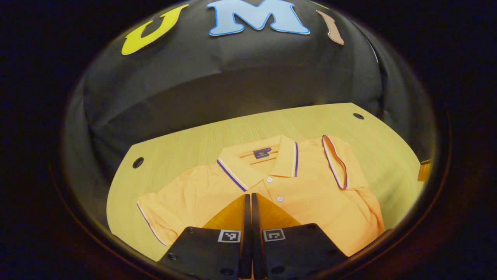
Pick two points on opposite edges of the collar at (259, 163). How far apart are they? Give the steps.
Physical size ~ 16.4 cm
Edge pixels: (224, 171), (298, 155)
Size in the image = sqrt((298 - 224)**2 + (171 - 155)**2) = 76 px
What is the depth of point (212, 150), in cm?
32.7
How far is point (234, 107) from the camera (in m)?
0.443
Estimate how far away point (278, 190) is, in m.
0.199
